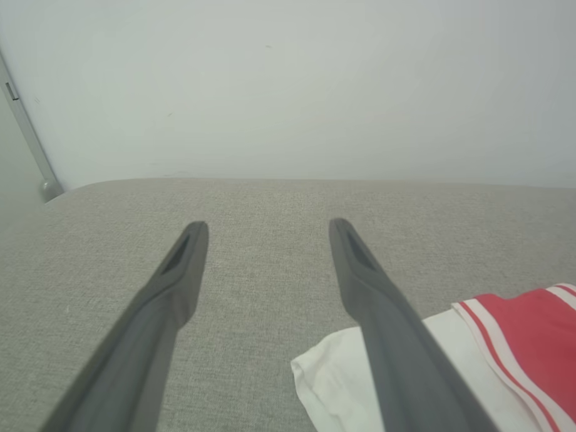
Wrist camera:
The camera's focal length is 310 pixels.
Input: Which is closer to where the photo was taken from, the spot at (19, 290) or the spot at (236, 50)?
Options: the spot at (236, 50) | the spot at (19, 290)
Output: the spot at (19, 290)
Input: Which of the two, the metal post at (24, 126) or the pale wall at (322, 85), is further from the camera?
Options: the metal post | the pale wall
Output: the metal post
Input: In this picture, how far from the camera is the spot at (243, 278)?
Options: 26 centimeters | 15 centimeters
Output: 26 centimeters
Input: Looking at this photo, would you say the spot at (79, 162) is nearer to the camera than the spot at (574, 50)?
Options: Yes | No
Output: No
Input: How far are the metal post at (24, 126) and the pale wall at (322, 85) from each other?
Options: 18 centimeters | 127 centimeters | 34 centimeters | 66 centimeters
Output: 66 centimeters
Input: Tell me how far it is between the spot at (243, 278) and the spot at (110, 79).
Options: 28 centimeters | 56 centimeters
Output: 56 centimeters
